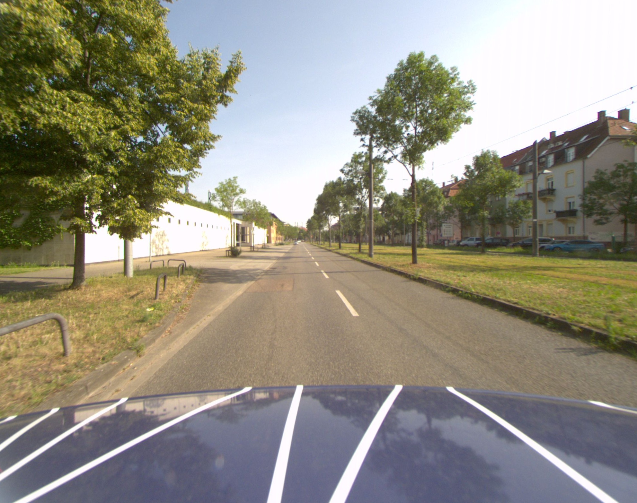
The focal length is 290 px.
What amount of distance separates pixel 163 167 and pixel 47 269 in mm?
13648

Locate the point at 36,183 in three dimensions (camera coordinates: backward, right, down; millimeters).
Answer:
(-6548, -6813, -1625)

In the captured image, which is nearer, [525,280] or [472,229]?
[525,280]

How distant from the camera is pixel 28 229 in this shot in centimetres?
1538

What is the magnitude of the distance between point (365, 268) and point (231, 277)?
6.99 metres

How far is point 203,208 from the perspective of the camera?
38.4m

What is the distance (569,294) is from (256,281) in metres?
9.77

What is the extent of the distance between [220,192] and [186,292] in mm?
17662

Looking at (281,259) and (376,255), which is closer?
(376,255)

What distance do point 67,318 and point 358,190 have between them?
22.6 meters

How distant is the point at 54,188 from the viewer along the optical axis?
615cm

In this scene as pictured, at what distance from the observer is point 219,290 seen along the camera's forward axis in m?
9.75

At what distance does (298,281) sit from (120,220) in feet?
22.2

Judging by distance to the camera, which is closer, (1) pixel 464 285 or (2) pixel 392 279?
(1) pixel 464 285

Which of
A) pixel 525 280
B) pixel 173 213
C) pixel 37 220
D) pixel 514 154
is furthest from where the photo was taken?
pixel 514 154

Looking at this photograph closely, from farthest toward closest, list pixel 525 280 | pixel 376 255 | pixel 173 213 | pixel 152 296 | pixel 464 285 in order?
pixel 173 213, pixel 376 255, pixel 525 280, pixel 464 285, pixel 152 296

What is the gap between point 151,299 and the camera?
7441mm

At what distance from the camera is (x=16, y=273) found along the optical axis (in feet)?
43.2

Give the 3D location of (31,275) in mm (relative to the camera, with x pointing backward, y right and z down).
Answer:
(-12395, -12973, 1078)

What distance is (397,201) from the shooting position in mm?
51289

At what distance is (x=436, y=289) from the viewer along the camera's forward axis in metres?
9.13

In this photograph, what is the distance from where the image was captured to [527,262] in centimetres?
1719

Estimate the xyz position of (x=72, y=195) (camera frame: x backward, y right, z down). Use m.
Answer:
(-6.29, -5.65, -1.29)
